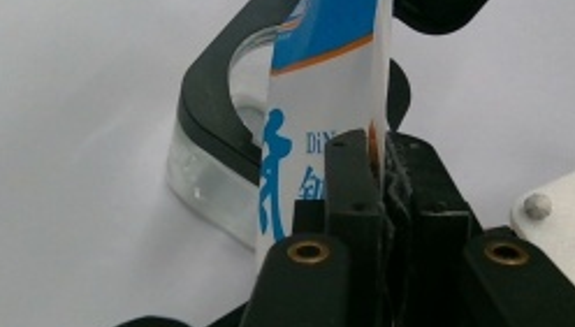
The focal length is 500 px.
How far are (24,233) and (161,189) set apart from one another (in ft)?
0.190

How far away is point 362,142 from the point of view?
4.15 inches

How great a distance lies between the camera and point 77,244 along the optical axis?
219 millimetres

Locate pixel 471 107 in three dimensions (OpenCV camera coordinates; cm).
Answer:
(11.9, -3.6, 31.6)

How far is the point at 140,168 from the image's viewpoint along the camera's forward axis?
24.0 centimetres

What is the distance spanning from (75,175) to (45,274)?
4.5 centimetres

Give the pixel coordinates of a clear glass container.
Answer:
(212, 165)

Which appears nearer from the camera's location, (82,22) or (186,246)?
(186,246)

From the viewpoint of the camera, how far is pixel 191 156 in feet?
0.614

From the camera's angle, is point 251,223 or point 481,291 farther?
point 251,223

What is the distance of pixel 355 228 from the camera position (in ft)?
0.258

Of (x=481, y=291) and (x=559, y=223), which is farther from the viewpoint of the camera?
(x=559, y=223)

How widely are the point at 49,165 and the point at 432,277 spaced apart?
0.647ft

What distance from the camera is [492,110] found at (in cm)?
32.1

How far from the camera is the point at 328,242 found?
2.95 inches

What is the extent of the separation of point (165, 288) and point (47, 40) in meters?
0.135

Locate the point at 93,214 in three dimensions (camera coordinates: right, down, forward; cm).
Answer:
(-8.4, 2.2, 22.5)

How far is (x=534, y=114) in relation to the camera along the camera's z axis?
0.331 meters
